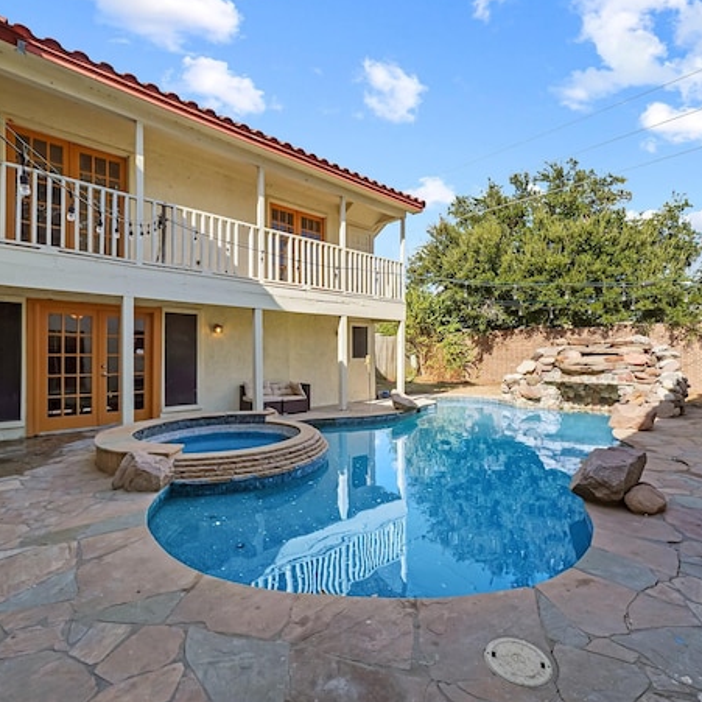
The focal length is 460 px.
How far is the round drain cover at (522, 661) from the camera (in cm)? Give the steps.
Edges: (486, 645), (551, 678)
Actual size: about 32.4 cm
Size in pixels = sqrt((551 - 486)^2 + (678 - 645)^2) = 73 px
Distance from the camera = focal length * actual size / size in pixels = 460 * 32.4 / 73 = 204.2 cm
